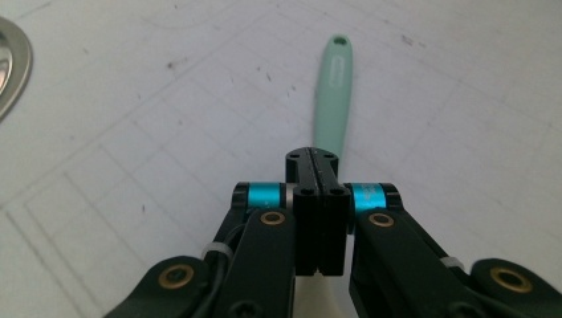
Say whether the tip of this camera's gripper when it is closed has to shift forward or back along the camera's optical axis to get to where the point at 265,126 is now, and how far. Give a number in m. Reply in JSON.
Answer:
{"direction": "forward", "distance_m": 0.036}

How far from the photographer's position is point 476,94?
161mm

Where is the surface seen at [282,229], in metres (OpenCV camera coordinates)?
(0.000, 0.016, 0.064)

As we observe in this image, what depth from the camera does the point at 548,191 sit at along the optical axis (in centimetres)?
13.2

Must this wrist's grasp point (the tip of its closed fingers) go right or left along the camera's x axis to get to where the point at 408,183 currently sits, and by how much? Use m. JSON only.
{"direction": "right", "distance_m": 0.050}

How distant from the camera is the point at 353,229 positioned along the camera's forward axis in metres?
0.08

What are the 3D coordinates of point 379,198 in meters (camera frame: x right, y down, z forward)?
(0.026, 0.010, 0.077)

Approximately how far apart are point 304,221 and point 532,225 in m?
0.12

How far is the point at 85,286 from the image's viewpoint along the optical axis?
0.365 ft

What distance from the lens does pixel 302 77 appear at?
16.7cm

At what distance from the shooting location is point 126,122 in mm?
151

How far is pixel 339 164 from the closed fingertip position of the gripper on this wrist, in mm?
32

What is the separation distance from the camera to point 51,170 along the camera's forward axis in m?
0.14

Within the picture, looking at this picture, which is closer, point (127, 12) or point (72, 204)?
point (72, 204)

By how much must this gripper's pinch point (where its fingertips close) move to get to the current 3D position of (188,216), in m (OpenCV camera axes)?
(-0.050, 0.018, 0.012)

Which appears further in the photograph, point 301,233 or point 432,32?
point 432,32

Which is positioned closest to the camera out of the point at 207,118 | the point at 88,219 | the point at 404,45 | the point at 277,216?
the point at 277,216

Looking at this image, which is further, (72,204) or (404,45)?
(404,45)

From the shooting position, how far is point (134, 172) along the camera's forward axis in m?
0.14

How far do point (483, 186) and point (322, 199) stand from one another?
0.10 meters

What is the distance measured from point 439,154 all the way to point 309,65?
0.09 meters

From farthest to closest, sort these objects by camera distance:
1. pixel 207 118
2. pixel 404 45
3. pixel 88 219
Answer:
pixel 404 45, pixel 207 118, pixel 88 219

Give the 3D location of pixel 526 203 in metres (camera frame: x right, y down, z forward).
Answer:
(0.111, 0.020, 0.129)

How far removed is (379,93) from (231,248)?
0.13 metres

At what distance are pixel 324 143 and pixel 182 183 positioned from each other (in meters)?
0.07

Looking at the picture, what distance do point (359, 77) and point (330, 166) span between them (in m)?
0.10

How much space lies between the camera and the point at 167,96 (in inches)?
6.29
